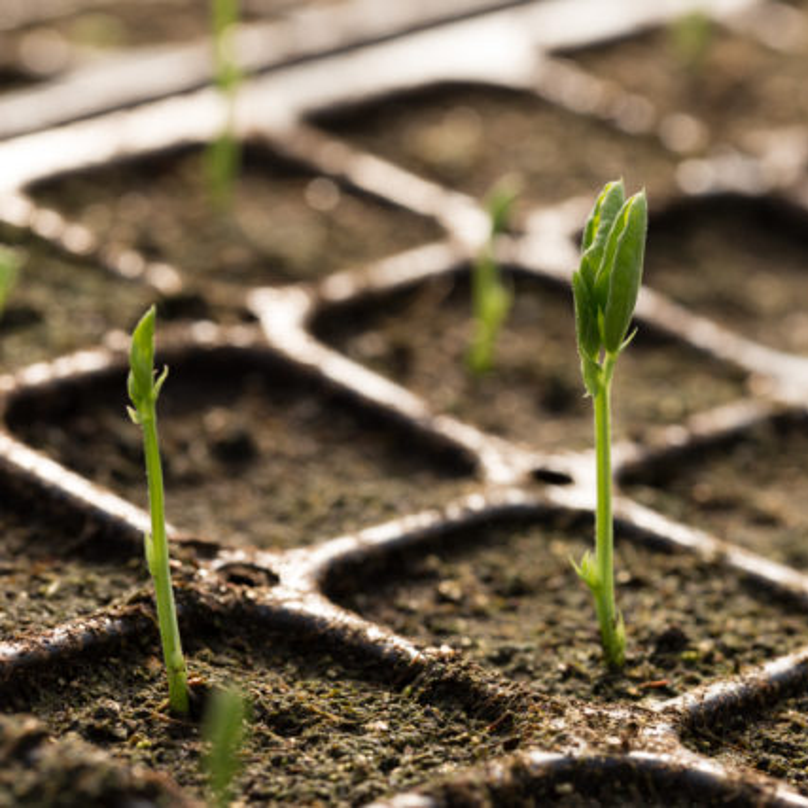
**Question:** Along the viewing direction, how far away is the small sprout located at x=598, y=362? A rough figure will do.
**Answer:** Its depth is about 29 cm.

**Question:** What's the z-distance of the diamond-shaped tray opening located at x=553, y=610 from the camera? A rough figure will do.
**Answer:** Roughly 31 cm from the viewpoint.

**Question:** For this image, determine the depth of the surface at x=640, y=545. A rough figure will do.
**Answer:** Close to 32 cm.

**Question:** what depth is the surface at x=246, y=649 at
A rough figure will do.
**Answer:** Roughly 29 cm from the viewpoint.

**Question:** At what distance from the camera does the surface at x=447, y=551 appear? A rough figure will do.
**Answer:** The camera is 32 cm from the surface at x=447, y=551.

